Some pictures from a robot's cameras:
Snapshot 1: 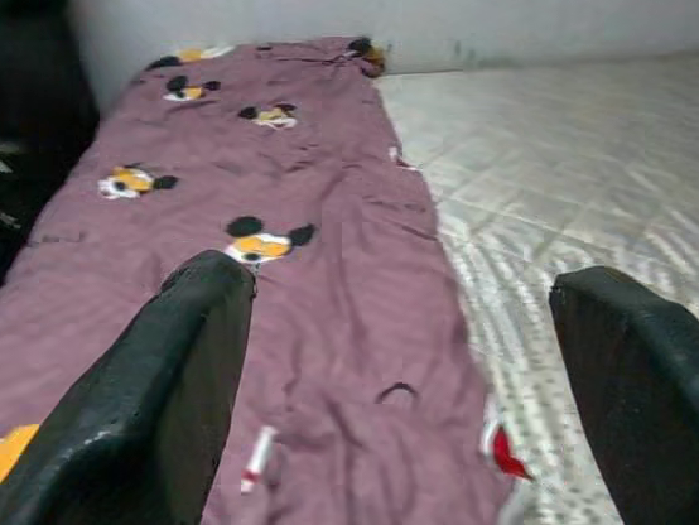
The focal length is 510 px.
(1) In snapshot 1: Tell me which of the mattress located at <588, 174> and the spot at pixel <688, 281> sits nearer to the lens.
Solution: The spot at pixel <688, 281>
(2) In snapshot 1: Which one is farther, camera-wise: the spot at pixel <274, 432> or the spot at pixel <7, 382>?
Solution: The spot at pixel <7, 382>
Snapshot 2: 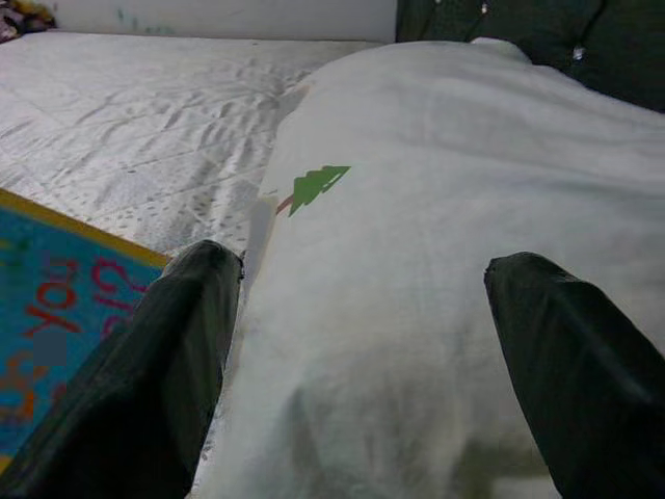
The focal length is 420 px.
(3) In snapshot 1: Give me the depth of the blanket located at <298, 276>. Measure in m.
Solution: 0.679 metres
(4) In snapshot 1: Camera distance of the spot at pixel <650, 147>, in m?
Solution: 0.964 metres
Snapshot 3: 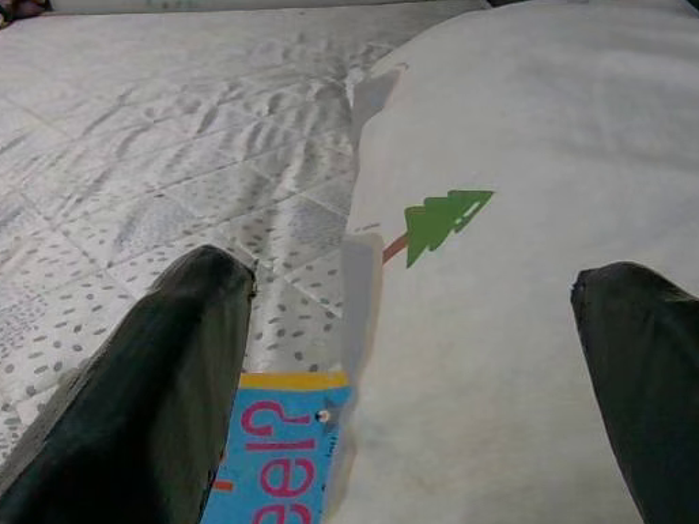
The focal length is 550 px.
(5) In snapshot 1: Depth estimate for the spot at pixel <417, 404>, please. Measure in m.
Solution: 0.494 metres
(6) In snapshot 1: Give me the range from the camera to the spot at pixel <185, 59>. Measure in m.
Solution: 1.291 metres
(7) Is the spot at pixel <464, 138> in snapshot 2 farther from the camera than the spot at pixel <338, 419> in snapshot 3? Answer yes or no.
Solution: No
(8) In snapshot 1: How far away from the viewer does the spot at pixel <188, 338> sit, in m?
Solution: 0.068 metres
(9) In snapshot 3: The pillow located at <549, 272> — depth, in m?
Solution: 0.195 metres
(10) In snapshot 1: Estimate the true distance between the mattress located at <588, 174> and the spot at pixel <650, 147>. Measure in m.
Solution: 0.181 metres
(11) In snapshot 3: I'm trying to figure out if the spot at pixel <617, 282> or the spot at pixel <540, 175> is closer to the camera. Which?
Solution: The spot at pixel <617, 282>
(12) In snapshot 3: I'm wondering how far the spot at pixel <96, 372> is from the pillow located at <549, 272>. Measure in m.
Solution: 0.164 metres
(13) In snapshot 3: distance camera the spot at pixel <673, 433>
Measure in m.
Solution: 0.072 metres
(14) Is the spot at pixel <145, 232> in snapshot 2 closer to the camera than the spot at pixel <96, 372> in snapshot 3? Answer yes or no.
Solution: No
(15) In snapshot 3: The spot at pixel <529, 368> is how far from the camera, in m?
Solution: 0.180 metres
